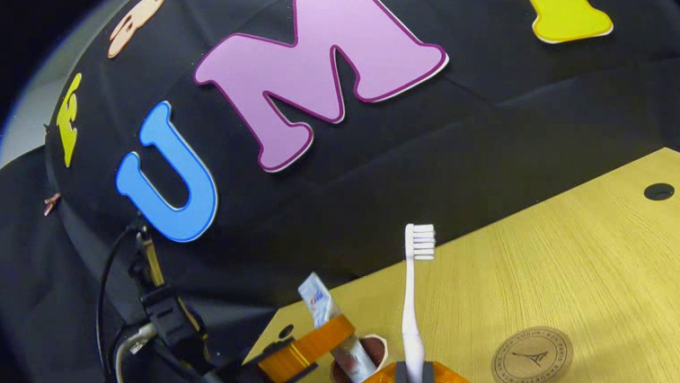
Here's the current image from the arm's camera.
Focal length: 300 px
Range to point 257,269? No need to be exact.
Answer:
Around 66 centimeters.
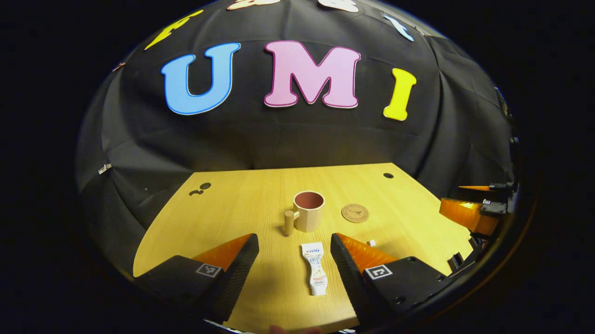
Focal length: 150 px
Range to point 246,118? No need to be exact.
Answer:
Around 49 centimeters.
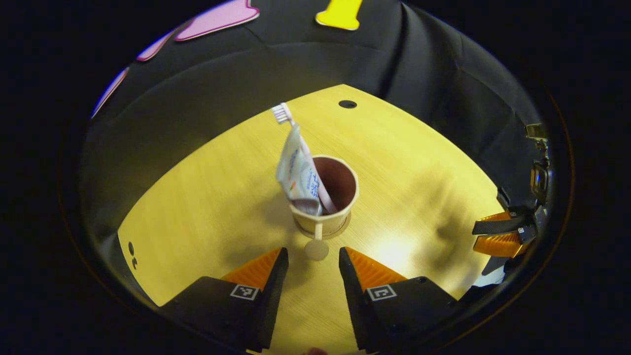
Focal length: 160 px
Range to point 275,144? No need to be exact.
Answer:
Around 32 centimeters.
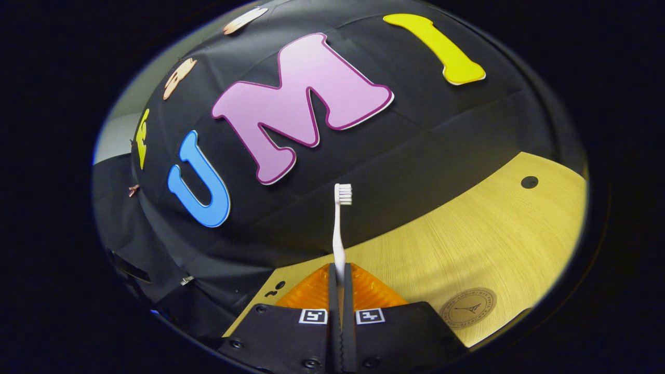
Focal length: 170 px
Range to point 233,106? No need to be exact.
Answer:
Around 30 centimeters.
